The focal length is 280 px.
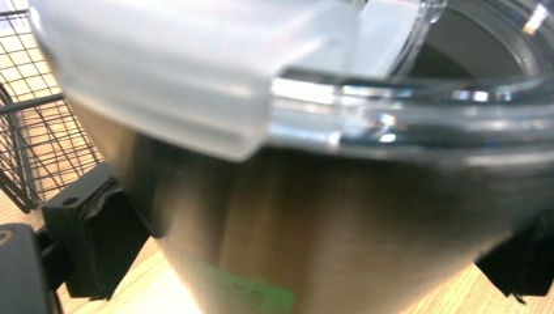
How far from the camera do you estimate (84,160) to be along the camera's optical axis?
227 mm

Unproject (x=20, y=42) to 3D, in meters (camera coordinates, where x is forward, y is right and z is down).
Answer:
(0.342, -0.311, -0.139)

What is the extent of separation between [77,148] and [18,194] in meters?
0.07

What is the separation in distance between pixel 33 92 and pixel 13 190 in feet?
0.53

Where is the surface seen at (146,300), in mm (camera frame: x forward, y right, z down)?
(165, -76, 84)

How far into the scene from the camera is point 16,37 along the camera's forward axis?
35.2 cm

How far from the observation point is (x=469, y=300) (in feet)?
0.59

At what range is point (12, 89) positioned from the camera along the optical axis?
0.905 ft

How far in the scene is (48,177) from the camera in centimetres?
21.2

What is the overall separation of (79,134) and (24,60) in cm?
16.2

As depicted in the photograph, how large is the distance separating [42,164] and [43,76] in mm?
138

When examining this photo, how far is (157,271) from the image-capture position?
0.18 metres

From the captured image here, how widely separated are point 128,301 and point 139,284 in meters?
0.01

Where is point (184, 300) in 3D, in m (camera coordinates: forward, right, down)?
(0.167, -0.055, 0.084)

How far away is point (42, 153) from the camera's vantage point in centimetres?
22.8

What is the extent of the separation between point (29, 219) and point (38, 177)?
0.04 m

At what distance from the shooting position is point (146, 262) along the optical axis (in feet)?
0.59

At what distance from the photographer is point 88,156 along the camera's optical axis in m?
0.23
